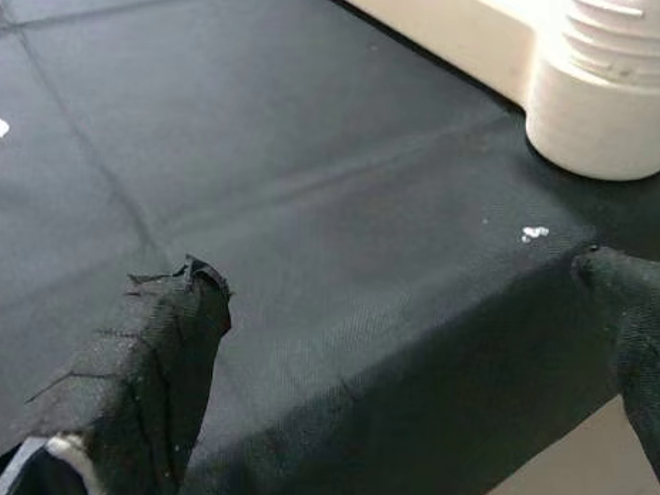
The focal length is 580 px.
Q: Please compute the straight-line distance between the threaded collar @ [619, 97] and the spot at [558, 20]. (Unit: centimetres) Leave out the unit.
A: 3.3
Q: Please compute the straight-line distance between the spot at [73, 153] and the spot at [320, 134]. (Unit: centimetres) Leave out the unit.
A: 9.4
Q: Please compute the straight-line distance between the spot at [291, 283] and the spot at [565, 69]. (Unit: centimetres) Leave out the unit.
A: 11.1
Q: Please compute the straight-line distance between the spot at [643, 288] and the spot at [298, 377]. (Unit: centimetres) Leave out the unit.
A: 8.8
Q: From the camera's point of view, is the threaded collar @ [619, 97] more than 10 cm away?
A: Yes.
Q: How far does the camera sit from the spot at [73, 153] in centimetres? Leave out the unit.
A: 22.4
